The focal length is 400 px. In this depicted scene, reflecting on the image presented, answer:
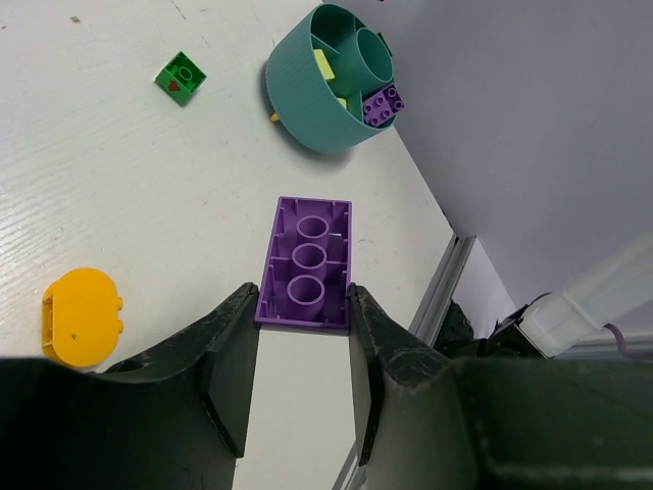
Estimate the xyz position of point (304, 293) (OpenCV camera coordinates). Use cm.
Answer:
(-0.5, 1.7, 15.0)

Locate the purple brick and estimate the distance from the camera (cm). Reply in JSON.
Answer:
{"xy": [304, 260], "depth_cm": 16.0}

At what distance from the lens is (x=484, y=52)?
594 millimetres

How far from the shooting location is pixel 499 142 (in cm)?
65.9

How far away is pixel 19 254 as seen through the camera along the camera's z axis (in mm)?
266

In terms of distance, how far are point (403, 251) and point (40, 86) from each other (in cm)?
46.6

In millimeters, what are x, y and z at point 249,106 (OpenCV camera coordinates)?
(-78, -159, 446)

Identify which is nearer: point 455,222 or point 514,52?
point 514,52

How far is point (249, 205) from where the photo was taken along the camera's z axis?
41.3 centimetres

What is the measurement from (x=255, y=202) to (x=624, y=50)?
522 mm

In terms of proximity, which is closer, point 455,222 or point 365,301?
point 365,301

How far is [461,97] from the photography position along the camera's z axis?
644mm

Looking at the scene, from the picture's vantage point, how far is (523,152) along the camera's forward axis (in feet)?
2.133

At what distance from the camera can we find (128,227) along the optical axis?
32.0cm

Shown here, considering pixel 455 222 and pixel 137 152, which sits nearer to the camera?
pixel 137 152

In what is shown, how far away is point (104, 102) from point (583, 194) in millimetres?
685

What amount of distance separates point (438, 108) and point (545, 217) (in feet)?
0.881

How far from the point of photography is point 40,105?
0.971ft
